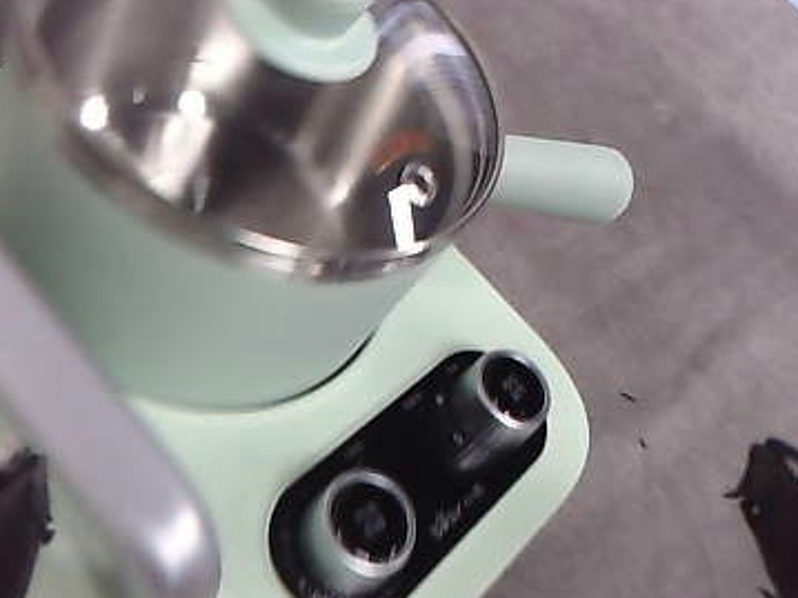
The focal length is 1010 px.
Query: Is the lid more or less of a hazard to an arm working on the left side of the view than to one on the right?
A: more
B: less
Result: A
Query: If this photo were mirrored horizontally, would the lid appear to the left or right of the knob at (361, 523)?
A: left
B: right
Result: B
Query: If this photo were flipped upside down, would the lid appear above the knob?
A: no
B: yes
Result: A
